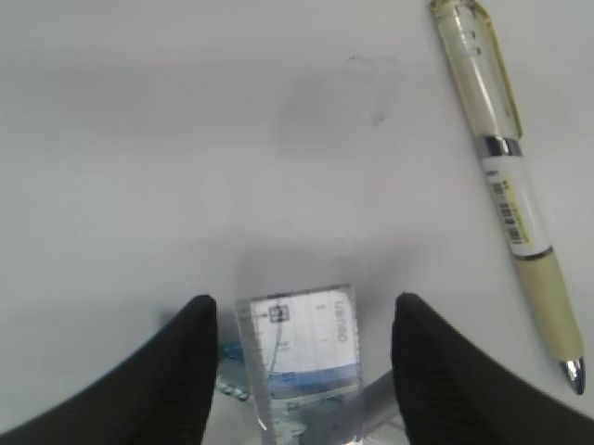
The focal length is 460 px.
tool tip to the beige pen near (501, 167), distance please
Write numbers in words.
Seven centimetres
